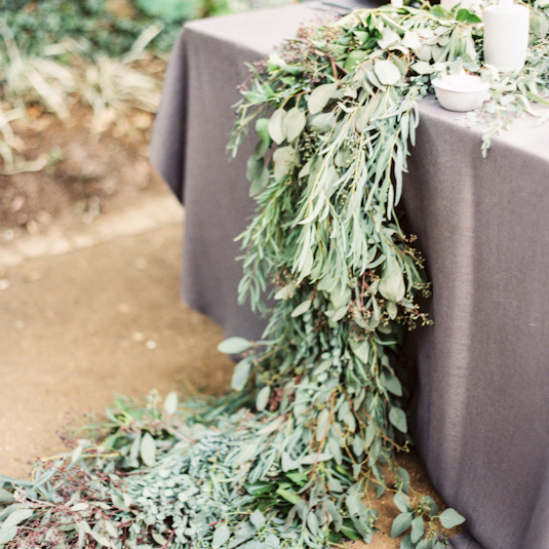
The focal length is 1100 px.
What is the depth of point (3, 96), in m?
3.53
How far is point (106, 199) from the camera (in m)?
3.31
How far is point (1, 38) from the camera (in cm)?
351.9
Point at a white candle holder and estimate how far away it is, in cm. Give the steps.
Position in the image: (506, 36)
Endpoints: (504, 71), (508, 4)
Span in the image = sqrt((508 - 504)^2 + (71 - 4)^2) = 67 px
Real span: about 9.7 cm
Depth = focal length * real span / span in the image = 1100 * 9.7 / 67 = 159.3 cm
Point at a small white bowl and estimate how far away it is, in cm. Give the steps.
Position in the image: (461, 91)
Endpoints: (435, 90), (487, 91)
Span in the image = sqrt((487 - 435)^2 + (91 - 90)^2) = 52 px
Real span: about 7.6 cm
Depth = focal length * real span / span in the image = 1100 * 7.6 / 52 = 160.8 cm
